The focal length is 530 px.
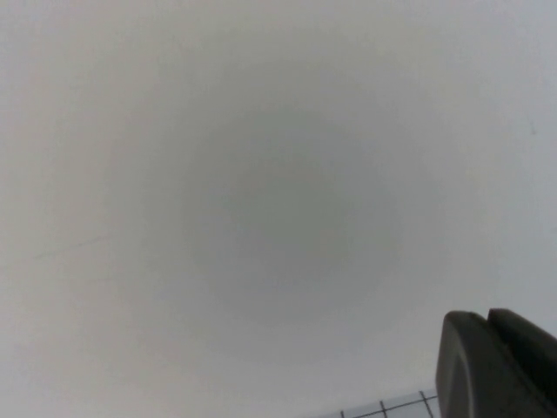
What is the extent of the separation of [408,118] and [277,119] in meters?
0.128

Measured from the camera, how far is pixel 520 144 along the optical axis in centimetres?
53.1

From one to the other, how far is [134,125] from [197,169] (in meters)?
0.073

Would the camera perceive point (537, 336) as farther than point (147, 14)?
No

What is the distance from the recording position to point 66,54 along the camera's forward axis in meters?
0.482

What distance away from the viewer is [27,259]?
0.573 metres

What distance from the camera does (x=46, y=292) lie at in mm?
592

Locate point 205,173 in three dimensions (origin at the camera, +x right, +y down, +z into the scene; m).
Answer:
(-0.076, -0.041, 0.537)

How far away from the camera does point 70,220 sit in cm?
55.5

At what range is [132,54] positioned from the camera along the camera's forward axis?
1.588ft

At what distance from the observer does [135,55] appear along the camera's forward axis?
48.4cm

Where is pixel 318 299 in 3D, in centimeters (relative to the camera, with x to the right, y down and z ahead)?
(4.4, 9.7, 60.6)

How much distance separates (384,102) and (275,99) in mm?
105

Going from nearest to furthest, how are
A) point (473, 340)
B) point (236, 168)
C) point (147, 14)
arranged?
1. point (473, 340)
2. point (147, 14)
3. point (236, 168)

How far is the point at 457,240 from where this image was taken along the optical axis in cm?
57.8

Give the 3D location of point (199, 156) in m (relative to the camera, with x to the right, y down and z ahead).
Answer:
(-0.081, -0.058, 0.529)

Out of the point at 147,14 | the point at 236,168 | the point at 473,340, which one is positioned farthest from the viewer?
the point at 236,168

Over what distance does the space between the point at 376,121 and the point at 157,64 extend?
21.4 centimetres

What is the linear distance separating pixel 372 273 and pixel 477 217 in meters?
0.126

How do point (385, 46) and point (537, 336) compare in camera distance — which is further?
point (385, 46)

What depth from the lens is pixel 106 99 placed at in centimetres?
50.2

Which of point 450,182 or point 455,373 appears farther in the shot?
point 450,182

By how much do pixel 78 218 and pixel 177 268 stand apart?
11.5 cm
